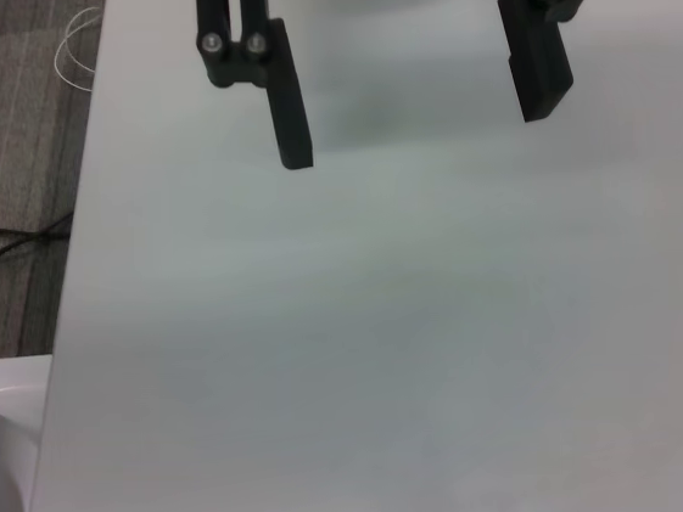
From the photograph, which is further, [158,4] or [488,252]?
[158,4]

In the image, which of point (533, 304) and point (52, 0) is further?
point (52, 0)

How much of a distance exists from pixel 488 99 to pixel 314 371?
120mm

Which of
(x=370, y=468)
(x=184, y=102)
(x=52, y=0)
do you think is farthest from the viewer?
(x=52, y=0)

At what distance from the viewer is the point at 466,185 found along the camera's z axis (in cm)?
25.8

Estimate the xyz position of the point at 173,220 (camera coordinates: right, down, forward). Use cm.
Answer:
(-6.1, -1.3, 27.0)

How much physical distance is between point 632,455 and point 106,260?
0.18 meters

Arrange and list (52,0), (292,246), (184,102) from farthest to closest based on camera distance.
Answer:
(52,0) > (184,102) > (292,246)

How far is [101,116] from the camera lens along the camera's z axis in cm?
29.6

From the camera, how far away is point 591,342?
22.7cm

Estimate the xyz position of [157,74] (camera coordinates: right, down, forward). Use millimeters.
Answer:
(-74, -73, 301)

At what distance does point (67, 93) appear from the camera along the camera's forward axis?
51.05 inches

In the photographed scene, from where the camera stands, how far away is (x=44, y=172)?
1.23 m

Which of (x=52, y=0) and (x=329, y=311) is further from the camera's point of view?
(x=52, y=0)

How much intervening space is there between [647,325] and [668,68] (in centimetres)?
10.1

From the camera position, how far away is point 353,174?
267 millimetres

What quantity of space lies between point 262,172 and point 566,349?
0.12m

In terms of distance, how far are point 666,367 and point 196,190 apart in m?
0.17

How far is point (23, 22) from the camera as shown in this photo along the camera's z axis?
4.550 feet

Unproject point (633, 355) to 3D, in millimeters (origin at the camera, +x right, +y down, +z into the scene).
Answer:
(89, 30, 223)

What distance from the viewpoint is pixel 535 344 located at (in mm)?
229

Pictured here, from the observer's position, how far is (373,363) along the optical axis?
0.771ft

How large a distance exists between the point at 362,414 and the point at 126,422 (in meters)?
0.08
